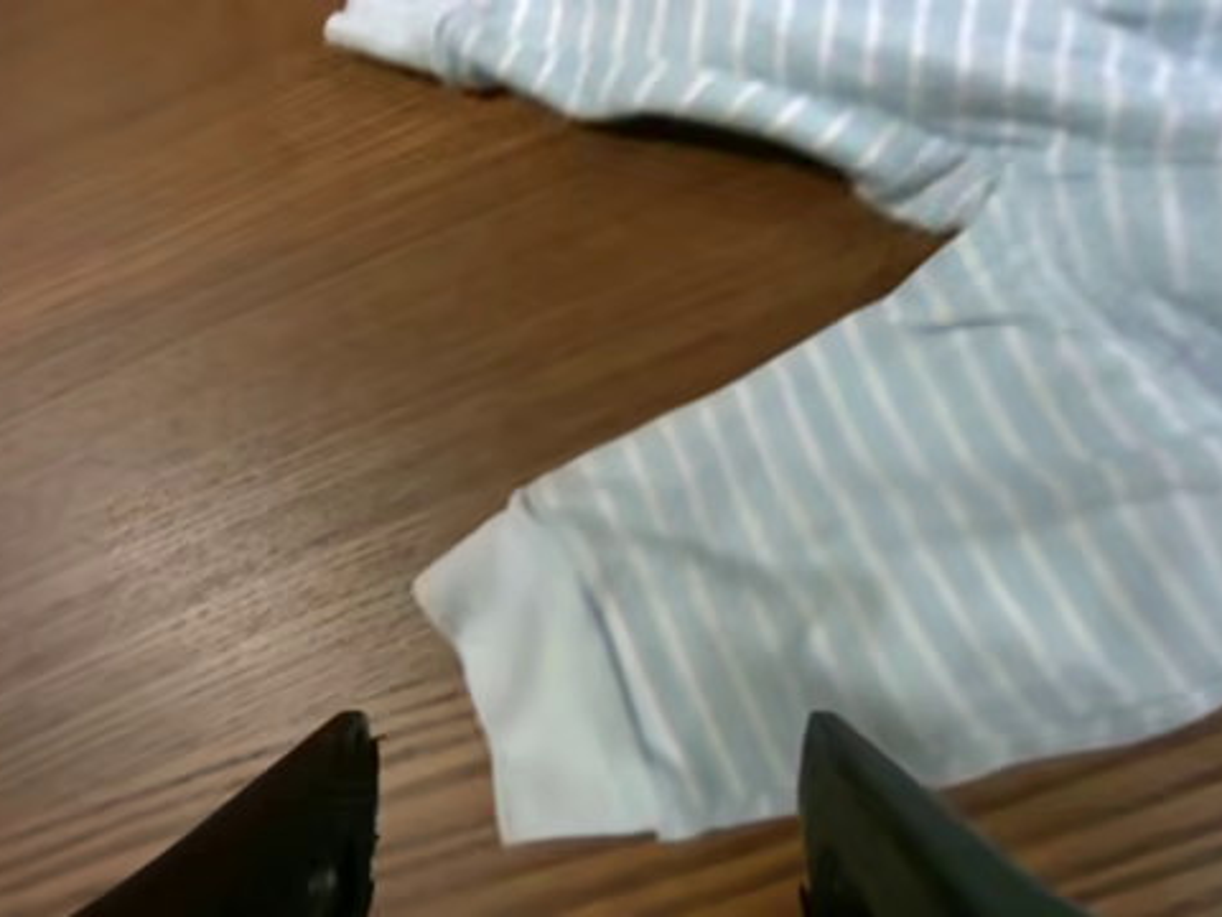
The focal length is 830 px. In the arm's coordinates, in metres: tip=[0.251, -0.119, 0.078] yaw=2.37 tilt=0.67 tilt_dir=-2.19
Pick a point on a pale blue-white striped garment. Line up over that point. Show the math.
Pale blue-white striped garment: at (1032, 510)
Going straight down, the gripper lands at: (637, 695)
Offset right in the image ≈ 0.086 m
Offset up in the image ≈ 0.041 m
Image right, in the arm's axes = (cos(yaw), sin(yaw)) = (cos(2.37), sin(2.37)) = (-0.717, 0.697)
Image up, in the arm's axes = (-sin(yaw), cos(yaw)) = (-0.697, -0.717)
Move = offset right × image right + offset up × image up = 0.086 × (-0.717, 0.697) + 0.041 × (-0.697, -0.717) = (-0.090, 0.031) m
New position = tip + move = (0.251, -0.119) + (-0.090, 0.031) = (0.161, -0.088) m
Length of the move = √((-0.090)² + 0.031²) = 0.095 m
Lined up already (within 0.02 m)? 0.095 ≥ 0.02, so no
